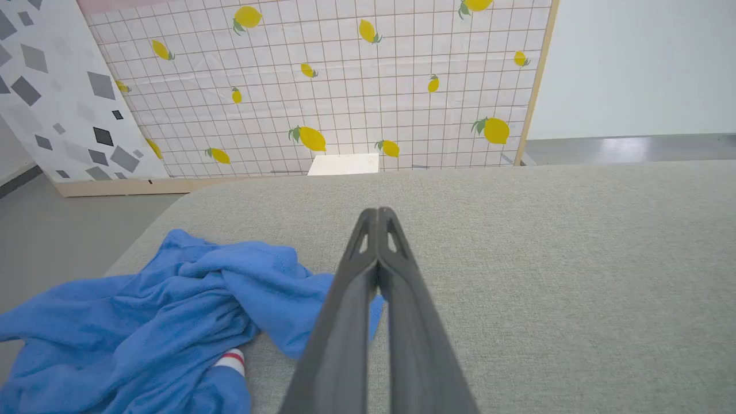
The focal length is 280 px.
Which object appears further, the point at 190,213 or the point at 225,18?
the point at 225,18

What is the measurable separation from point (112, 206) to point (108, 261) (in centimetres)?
34.8

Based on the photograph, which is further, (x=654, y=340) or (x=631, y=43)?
(x=631, y=43)

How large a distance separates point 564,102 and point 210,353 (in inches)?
48.89

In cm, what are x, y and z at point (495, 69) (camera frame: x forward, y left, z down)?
(77.5, -36.3, -35.4)

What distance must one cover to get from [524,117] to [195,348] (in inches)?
37.77

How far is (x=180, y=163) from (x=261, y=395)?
104.8 centimetres

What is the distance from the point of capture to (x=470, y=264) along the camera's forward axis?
26.5 cm

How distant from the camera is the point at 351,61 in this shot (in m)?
0.79

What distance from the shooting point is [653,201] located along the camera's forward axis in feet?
1.05

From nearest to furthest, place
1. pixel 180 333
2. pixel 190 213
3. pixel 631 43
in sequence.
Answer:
pixel 180 333 → pixel 190 213 → pixel 631 43

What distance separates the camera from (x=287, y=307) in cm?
19.1

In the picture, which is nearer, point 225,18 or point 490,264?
point 490,264

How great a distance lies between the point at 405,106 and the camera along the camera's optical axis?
851 millimetres

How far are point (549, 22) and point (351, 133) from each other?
24.05 inches

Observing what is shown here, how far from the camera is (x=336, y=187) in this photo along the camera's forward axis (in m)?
0.41

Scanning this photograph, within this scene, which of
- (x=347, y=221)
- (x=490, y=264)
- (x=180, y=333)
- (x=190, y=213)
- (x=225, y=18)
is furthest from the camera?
(x=225, y=18)

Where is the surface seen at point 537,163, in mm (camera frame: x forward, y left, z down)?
(1081, -667, -131)

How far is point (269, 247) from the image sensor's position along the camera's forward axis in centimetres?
22.1

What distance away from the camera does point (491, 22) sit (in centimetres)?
71.3

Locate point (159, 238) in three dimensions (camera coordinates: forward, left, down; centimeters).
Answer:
(37.1, 27.6, 5.6)

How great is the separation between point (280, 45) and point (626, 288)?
0.86m

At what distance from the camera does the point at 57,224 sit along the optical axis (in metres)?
1.02
